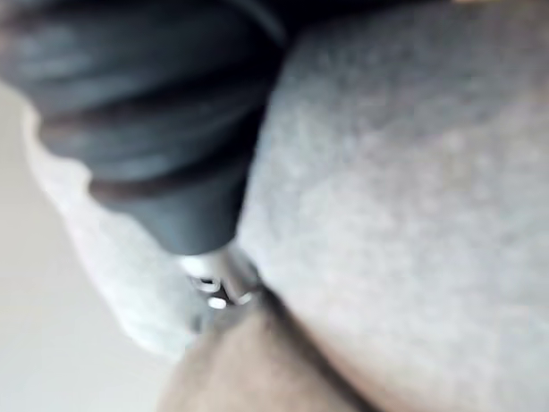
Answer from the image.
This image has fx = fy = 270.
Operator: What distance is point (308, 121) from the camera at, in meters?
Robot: 0.06
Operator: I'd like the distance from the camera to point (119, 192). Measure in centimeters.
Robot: 6
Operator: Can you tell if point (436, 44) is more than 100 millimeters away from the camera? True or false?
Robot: false
